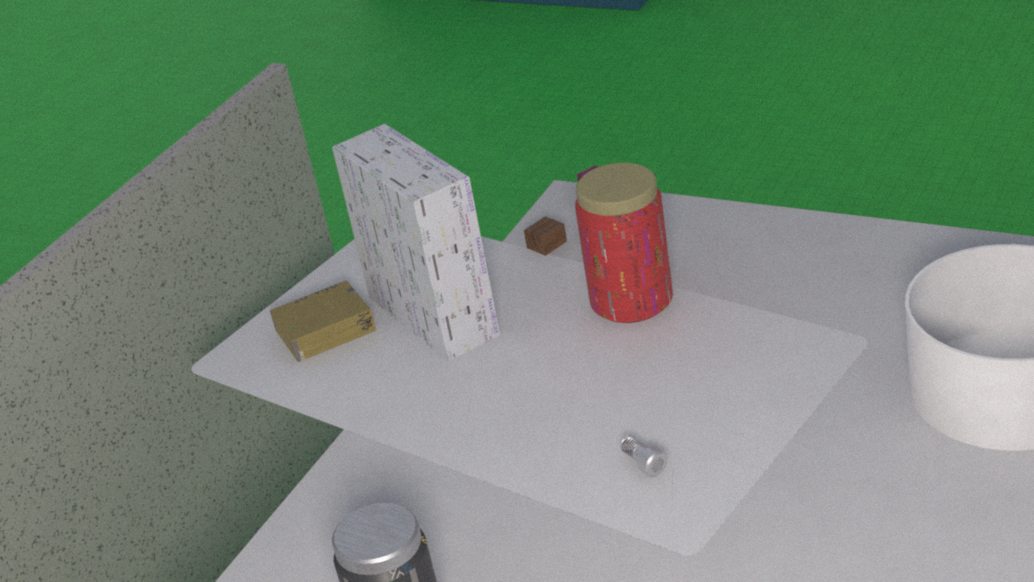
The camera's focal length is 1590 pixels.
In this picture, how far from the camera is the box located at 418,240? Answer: About 1.5 m
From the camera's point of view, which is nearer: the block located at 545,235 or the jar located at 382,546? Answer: The jar
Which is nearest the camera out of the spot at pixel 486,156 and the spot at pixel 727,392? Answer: The spot at pixel 727,392
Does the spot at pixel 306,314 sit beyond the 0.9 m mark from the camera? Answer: Yes
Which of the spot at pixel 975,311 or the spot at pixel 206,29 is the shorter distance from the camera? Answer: The spot at pixel 975,311
